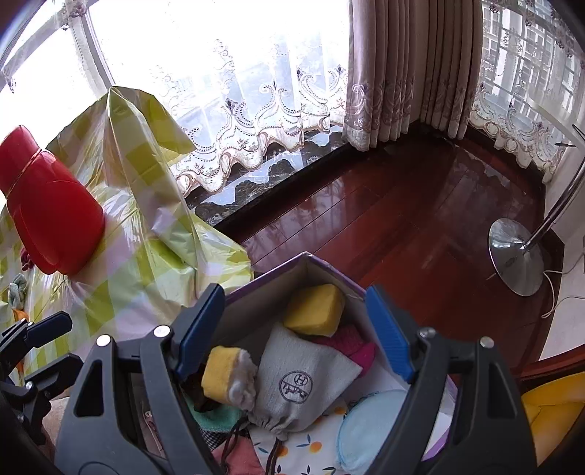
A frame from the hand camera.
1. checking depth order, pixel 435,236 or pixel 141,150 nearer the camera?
pixel 141,150
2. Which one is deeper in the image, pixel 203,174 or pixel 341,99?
pixel 341,99
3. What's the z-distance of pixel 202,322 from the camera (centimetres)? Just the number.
8.4
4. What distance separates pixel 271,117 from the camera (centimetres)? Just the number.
88.8
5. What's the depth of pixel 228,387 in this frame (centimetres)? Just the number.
13.6
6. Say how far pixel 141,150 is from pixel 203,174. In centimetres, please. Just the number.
70.4
